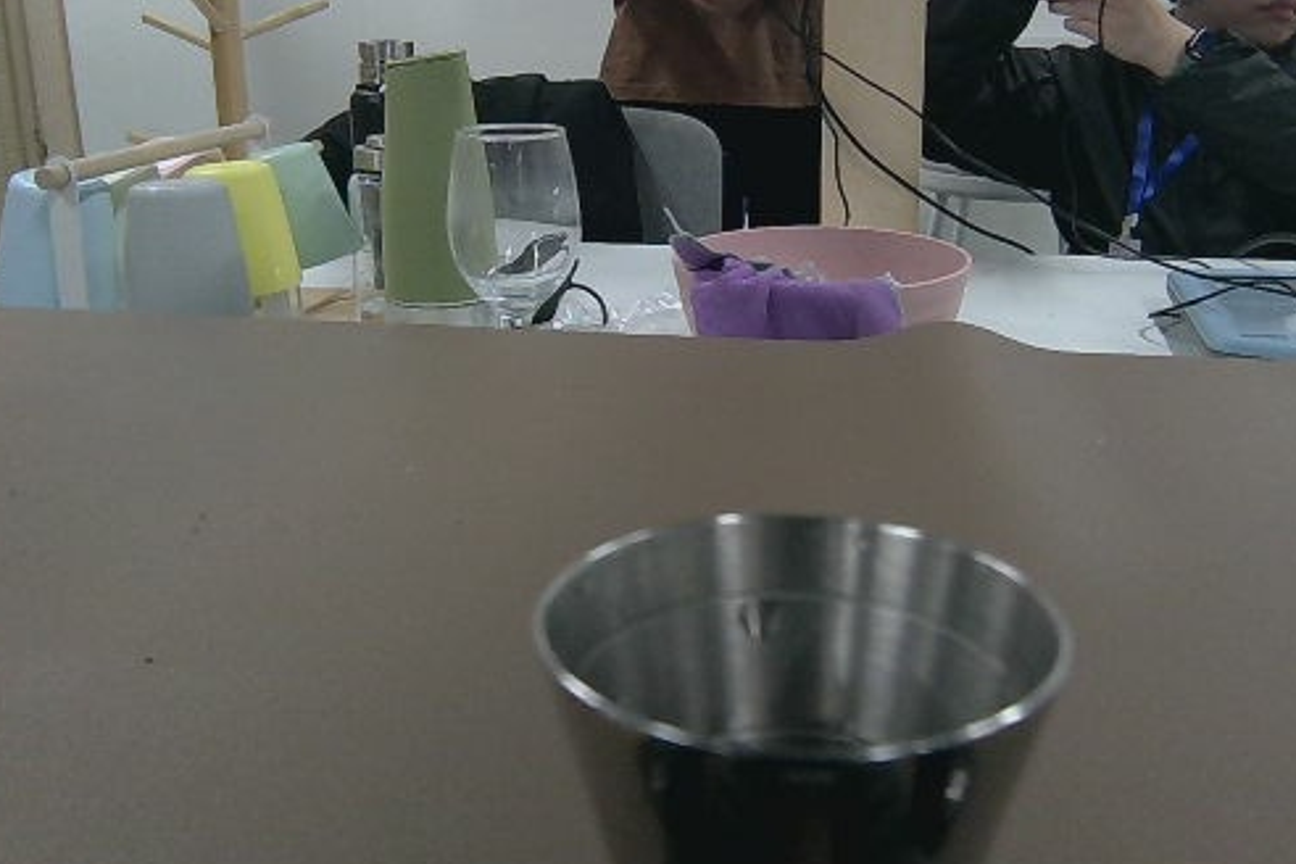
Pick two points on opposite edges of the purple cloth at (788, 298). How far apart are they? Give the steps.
True size ≈ 12.3 cm
Edge pixels: (691, 294), (899, 304)
Size in pixels = √((899 - 691)² + (304 - 294)²) = 208 px
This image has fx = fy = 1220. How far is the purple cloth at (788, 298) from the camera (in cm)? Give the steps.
Depth = focal length · true size / size in pixels = 1220 · 12.3 / 208 = 72.1 cm
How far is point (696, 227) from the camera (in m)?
1.442
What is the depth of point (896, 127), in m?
1.155
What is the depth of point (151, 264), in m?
0.717
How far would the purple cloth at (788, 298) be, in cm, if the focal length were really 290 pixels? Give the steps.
Depth = focal length · true size / size in pixels = 290 · 12.3 / 208 = 17.1 cm
